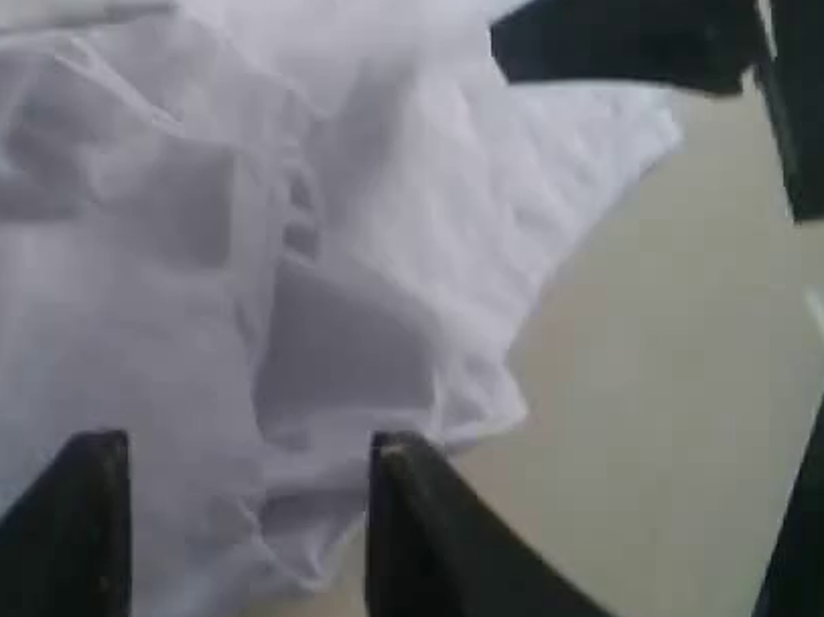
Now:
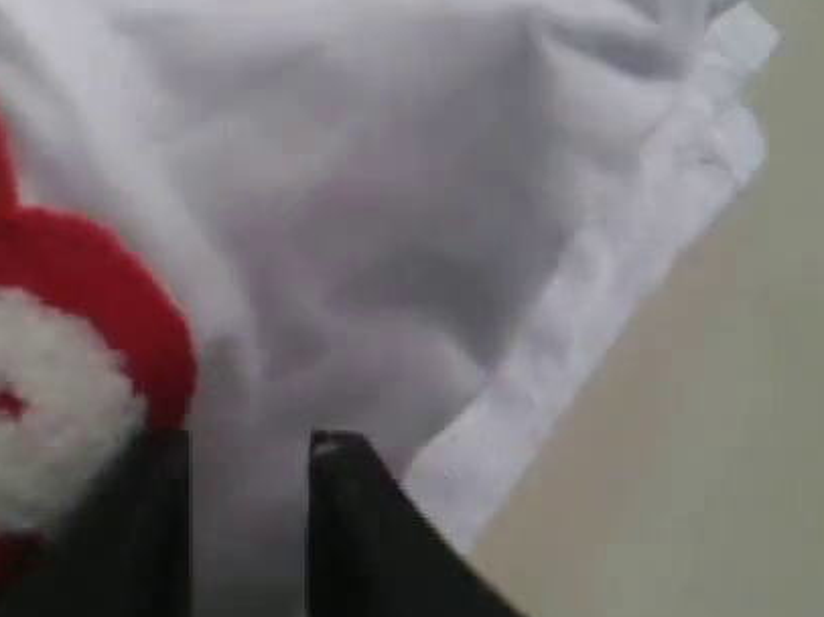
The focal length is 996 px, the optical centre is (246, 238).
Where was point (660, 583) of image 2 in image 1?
[594, 441]
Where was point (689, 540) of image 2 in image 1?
[610, 422]
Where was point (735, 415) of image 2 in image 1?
[634, 355]
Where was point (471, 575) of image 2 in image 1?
on the gripper
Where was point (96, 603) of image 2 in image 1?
on the gripper
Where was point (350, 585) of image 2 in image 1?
on the gripper
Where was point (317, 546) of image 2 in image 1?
on the gripper
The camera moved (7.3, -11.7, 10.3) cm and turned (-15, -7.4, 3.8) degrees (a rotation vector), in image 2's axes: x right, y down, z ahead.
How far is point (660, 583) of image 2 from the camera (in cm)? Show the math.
Match in image 1: (594, 441)
Lens distortion: small
With the camera's turn undone = (594, 441) rotated by (15, 7.4, -3.8) degrees = (744, 152)
Shift in y = 152 − 583 = -431 px
Pixels from centre = 152 − 238 = -86 px
Depth = (focal length × move down − pixels from centre × move ahead) ÷ shift = (996 × (-11.7) − (-86) × 10.3) ÷ (-431) = (-11653.2 − (-885.8)) ÷ (-431) = -10767.4 ÷ (-431) = 25.0 cm
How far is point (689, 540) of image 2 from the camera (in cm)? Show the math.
Match in image 1: (610, 422)
Lens distortion: small
With the camera's turn undone = (610, 422) rotated by (15, 7.4, -3.8) degrees = (763, 132)
Shift in y = 132 − 540 = -408 px
Pixels from centre = 132 − 238 = -106 px
Depth = (focal length × move down − pixels from centre × move ahead) ÷ shift = (996 × (-11.7) − (-106) × 10.3) ÷ (-408) = (-11653.2 − (-1091.8)) ÷ (-408) = -10561.4 ÷ (-408) = 25.9 cm
